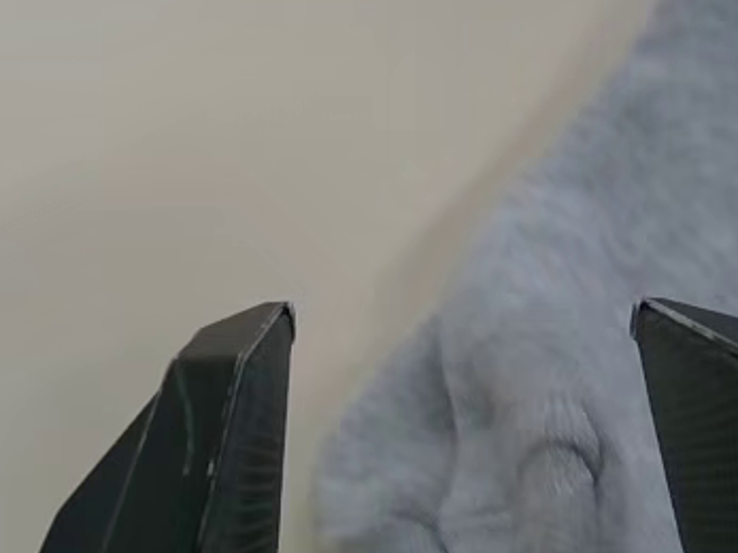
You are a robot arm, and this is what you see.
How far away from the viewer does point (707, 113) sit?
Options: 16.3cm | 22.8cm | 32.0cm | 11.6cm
16.3cm
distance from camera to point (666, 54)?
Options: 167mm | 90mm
167mm
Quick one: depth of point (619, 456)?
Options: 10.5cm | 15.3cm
10.5cm
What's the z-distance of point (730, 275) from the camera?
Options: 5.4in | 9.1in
5.4in
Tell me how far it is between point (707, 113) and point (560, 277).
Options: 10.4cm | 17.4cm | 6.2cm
6.2cm
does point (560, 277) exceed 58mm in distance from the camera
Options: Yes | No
Yes
